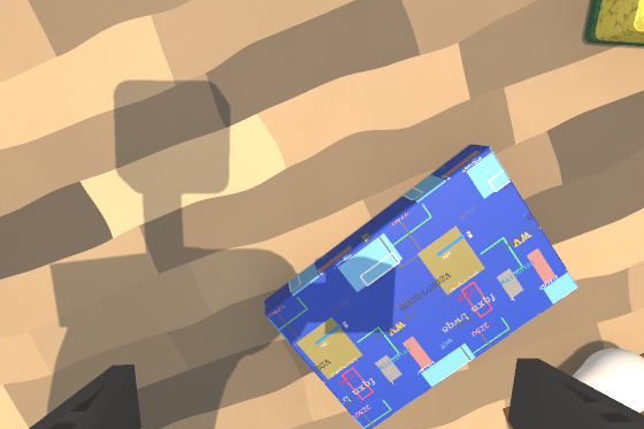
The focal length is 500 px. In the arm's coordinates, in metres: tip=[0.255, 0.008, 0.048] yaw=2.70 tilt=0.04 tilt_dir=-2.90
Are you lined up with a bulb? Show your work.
Bulb: pixel (620, 376)
Spot straight below the gripper: (288, 238)
Error right in the image ~ 0.156 m
Error up in the image ~ -0.065 m
Image right, in the arm's axes = (cos(yaw), sin(yaw)) = (cos(2.70), sin(2.70)) = (-0.904, 0.427)
Image up, in the arm's axes = (-sin(yaw), cos(yaw)) = (-0.427, -0.904)
Move = error right * image right + error up * image up = 0.156 * (-0.904, 0.427) + (-0.065) * (-0.427, -0.904) = (-0.113, 0.125) m
Goal = tip + move = (0.255, 0.008) + (-0.113, 0.125) = (0.142, 0.133) m
Length of the move = sqrt((-0.113)**2 + 0.125**2) = 0.169 m
Lined up (within 0.02 m)? 0.169 >= 0.02, so no
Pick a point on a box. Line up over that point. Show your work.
Box: pixel (421, 288)
Spot straight below the gripper: (288, 238)
Error right in the image ~ 0.059 m
Error up in the image ~ -0.020 m
Image right, in the arm's axes = (cos(yaw), sin(yaw)) = (cos(2.70), sin(2.70)) = (-0.904, 0.427)
Image up, in the arm's axes = (-sin(yaw), cos(yaw)) = (-0.427, -0.904)
Move = error right * image right + error up * image up = 0.059 * (-0.904, 0.427) + (-0.020) * (-0.427, -0.904) = (-0.045, 0.043) m
Goal = tip + move = (0.255, 0.008) + (-0.045, 0.043) = (0.210, 0.051) m
Length of the move = sqrt((-0.045)**2 + 0.043**2) = 0.062 m
Lined up before moving (within 0.02 m)? 0.062 >= 0.02, so no
